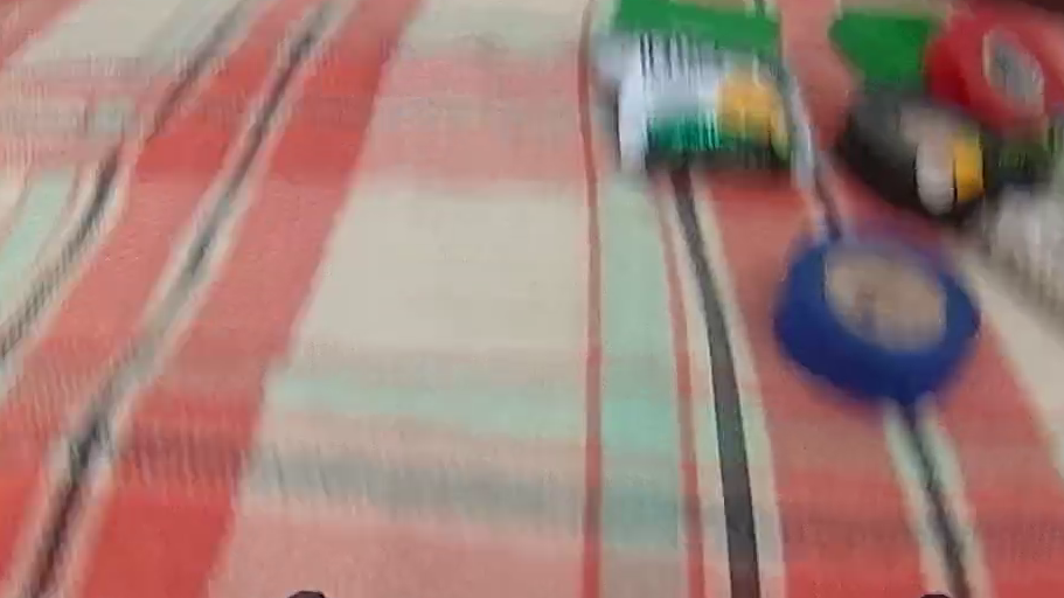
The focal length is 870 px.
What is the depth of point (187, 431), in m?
0.174
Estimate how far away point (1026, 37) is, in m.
0.324
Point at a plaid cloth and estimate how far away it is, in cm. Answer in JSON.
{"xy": [188, 291], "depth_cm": 20.8}
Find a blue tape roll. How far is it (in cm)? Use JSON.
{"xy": [870, 318], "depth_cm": 20.5}
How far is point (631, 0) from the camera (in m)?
0.281
